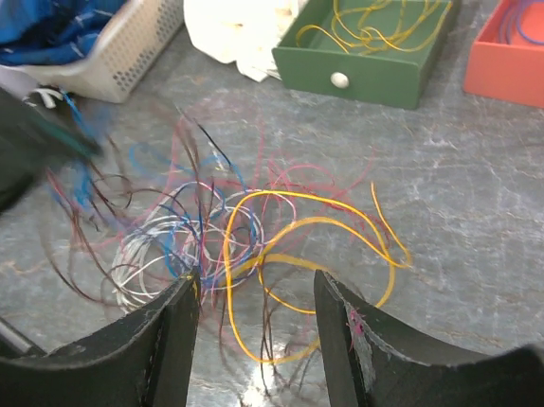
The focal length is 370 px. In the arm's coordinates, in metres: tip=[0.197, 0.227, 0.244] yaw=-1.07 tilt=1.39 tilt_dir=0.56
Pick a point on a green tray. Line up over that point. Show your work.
Green tray: at (390, 78)
Where the gripper would land: (336, 367)
Error right in the picture ≈ 0.098 m
Error up in the picture ≈ 0.295 m
Picture right, in the arm's axes = (cos(yaw), sin(yaw)) = (cos(-1.07), sin(-1.07)) = (0.480, -0.877)
Picture up, in the arm's axes = (-sin(yaw), cos(yaw)) = (0.877, 0.480)
Move = error right · picture right + error up · picture up = 0.098 · (0.480, -0.877) + 0.295 · (0.877, 0.480) = (0.306, 0.056) m
Target = tip + move = (0.197, 0.227) + (0.306, 0.056) = (0.503, 0.283) m
Length of the move = √(0.306² + 0.056²) = 0.311 m
Lined up before moving (within 0.02 m)? 0.311 ≥ 0.02, so no
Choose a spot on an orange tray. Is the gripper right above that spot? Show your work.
Orange tray: at (521, 71)
Where the gripper would land: (336, 367)
Error right in the picture ≈ 0.220 m
Error up in the picture ≈ 0.265 m
Picture right, in the arm's axes = (cos(yaw), sin(yaw)) = (cos(-1.07), sin(-1.07)) = (0.480, -0.877)
Picture up, in the arm's axes = (-sin(yaw), cos(yaw)) = (0.877, 0.480)
Move = error right · picture right + error up · picture up = 0.220 · (0.480, -0.877) + 0.265 · (0.877, 0.480) = (0.338, -0.066) m
Target = tip + move = (0.197, 0.227) + (0.338, -0.066) = (0.535, 0.161) m
Length of the move = √(0.338² + (-0.066)²) = 0.344 m
Lined up (within 0.02 m)? 0.344 ≥ 0.02, so no
